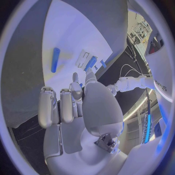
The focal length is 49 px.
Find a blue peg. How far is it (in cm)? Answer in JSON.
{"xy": [55, 59], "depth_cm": 8.5}
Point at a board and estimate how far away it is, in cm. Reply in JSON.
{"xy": [82, 58], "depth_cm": 14.9}
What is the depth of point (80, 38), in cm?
9.6
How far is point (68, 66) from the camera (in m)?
0.147
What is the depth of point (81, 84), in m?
0.380
